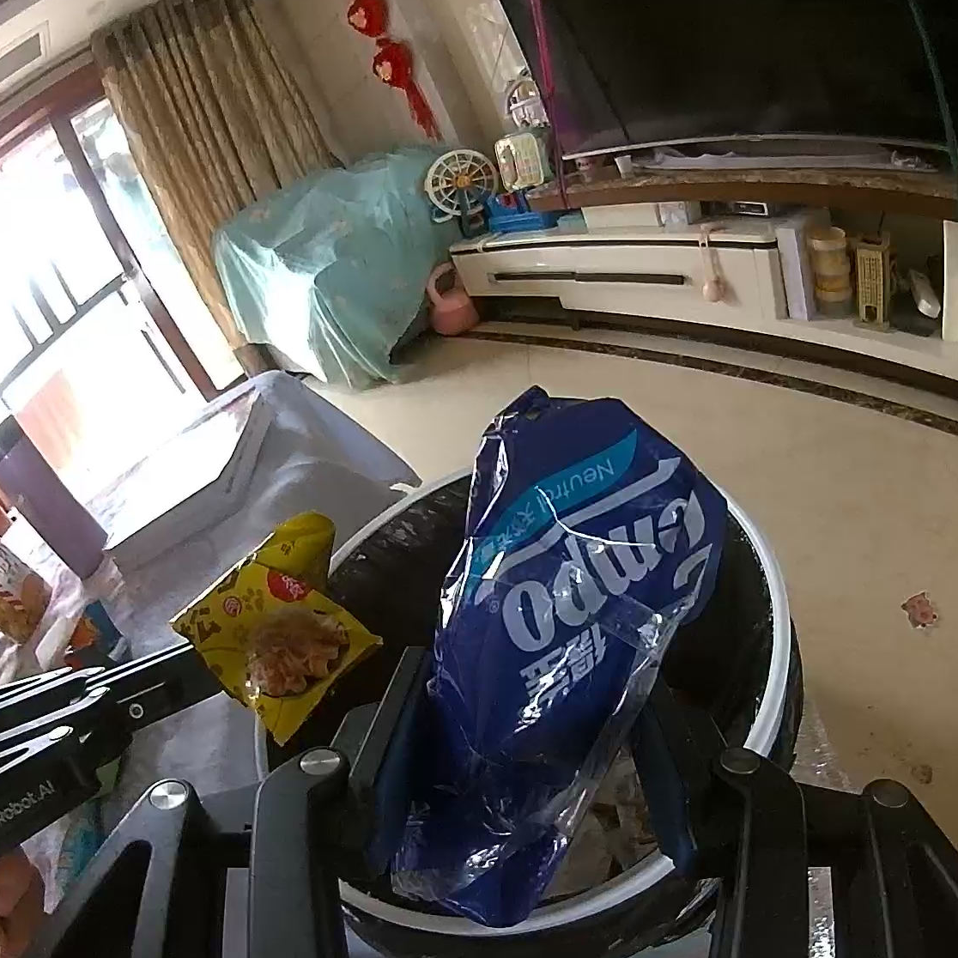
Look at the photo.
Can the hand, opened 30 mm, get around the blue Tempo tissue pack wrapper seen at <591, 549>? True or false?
False.
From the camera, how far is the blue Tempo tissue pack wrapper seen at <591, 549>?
0.092 m.
